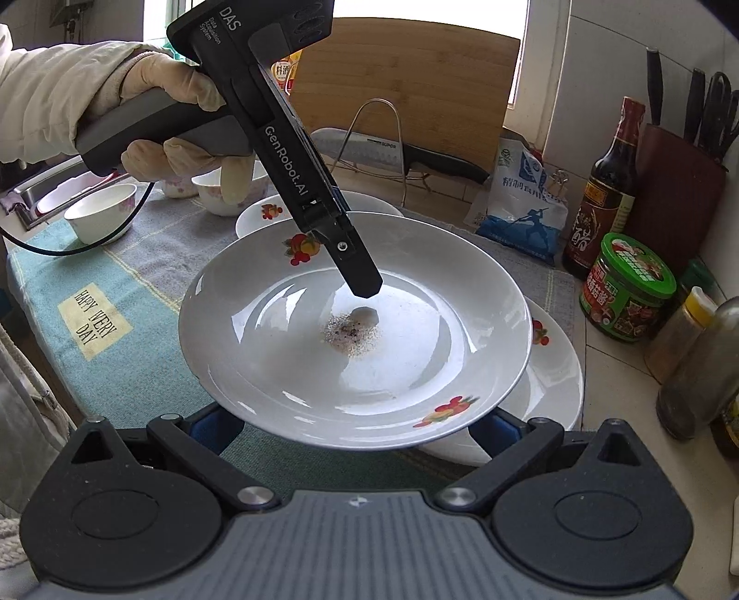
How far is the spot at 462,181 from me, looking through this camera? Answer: approx. 0.442 meters
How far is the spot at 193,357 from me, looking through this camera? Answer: approx. 0.119 meters
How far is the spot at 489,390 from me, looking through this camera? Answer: approx. 0.124 meters
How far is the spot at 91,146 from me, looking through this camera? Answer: approx. 0.151 meters
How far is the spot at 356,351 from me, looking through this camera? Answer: approx. 0.164 meters
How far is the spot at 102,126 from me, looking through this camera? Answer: approx. 0.149 meters
